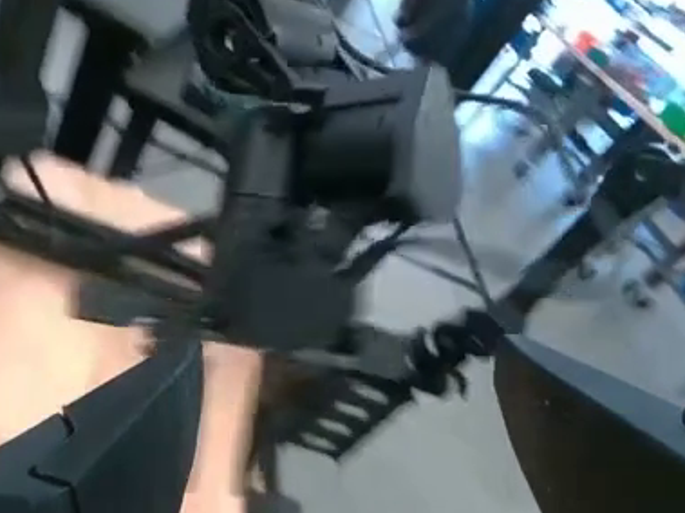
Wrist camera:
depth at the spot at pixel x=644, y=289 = 14.0 feet
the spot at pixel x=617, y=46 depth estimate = 15.8 feet
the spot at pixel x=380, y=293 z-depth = 8.6 feet
